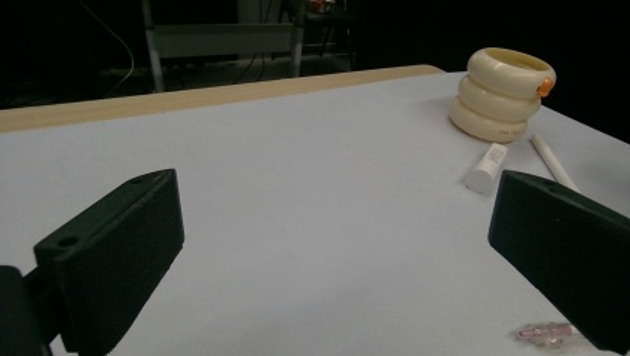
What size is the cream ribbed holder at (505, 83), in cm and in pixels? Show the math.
Actual size ≈ 13.1 cm
Edges: (483, 138), (520, 52)
Size in the image = √((520 - 483)² + (138 - 52)²) = 94 px
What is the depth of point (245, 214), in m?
0.277
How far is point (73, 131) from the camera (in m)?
0.335
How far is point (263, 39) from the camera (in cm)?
171.1
